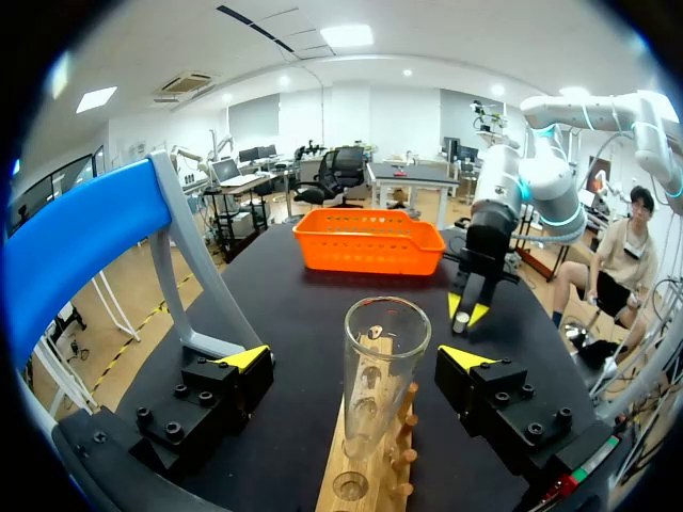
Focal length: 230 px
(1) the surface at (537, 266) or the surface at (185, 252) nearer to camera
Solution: The surface at (185, 252).
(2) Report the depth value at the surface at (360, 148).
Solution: ~294.2 cm.
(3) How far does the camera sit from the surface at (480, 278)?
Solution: ~42.7 cm.
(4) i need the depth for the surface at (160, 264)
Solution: ~19.2 cm.
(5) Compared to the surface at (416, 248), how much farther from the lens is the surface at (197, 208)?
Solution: ~348.8 cm.
